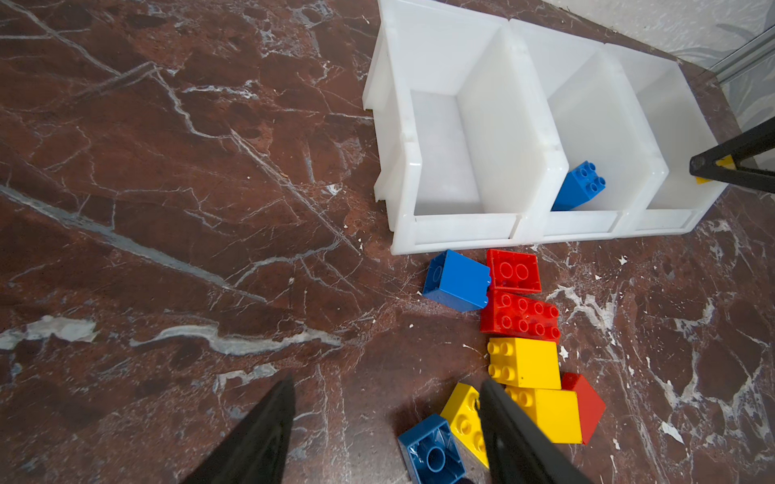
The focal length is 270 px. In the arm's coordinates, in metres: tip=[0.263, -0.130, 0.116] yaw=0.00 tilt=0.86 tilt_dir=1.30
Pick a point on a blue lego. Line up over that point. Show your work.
Blue lego: at (581, 184)
Where the gripper would land: (337, 372)
Offset right in the image ≈ 0.219 m
Offset up in the image ≈ 0.151 m
Image right, in the arm's axes = (cos(yaw), sin(yaw)) = (cos(0.00), sin(0.00)) = (1.000, 0.000)
Image up, in the arm's axes = (-sin(yaw), cos(yaw)) = (0.000, 1.000)
Move = offset right × image right + offset up × image up = 0.219 × (1.000, 0.000) + 0.151 × (0.000, 1.000) = (0.219, 0.151) m
Target = tip + move = (0.263, -0.130) + (0.219, 0.151) = (0.482, 0.021) m
Length of the move = √(0.219² + 0.151²) = 0.266 m
Already lined up (within 0.02 m)? 0.266 ≥ 0.02, so no
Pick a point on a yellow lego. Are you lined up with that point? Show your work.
Yellow lego: at (463, 412)
Where the gripper would land: (337, 372)
Offset right in the image ≈ 0.086 m
Offset up in the image ≈ -0.026 m
Image right, in the arm's axes = (cos(yaw), sin(yaw)) = (cos(0.00), sin(0.00)) = (1.000, 0.000)
Image up, in the arm's axes = (-sin(yaw), cos(yaw)) = (0.000, 1.000)
Move = offset right × image right + offset up × image up = 0.086 × (1.000, 0.000) + (-0.026) × (0.000, 1.000) = (0.086, -0.026) m
Target = tip + move = (0.263, -0.130) + (0.086, -0.026) = (0.349, -0.156) m
Length of the move = √(0.086² + (-0.026)²) = 0.090 m
Lined up (within 0.02 m)? 0.090 ≥ 0.02, so no
